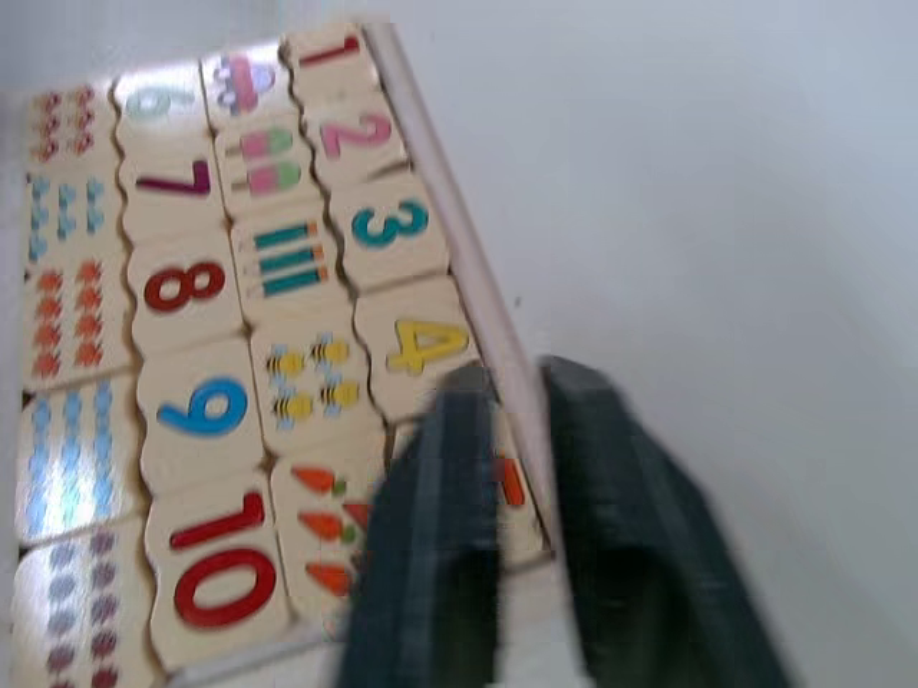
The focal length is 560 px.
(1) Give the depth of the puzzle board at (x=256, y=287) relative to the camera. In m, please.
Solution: It's about 0.147 m away.
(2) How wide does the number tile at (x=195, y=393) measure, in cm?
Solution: The number tile at (x=195, y=393): about 2.6 cm.
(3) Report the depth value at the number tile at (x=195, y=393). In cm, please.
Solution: Somewhere near 13.5 cm.
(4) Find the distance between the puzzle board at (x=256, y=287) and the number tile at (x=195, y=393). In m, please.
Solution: roughly 0.031 m
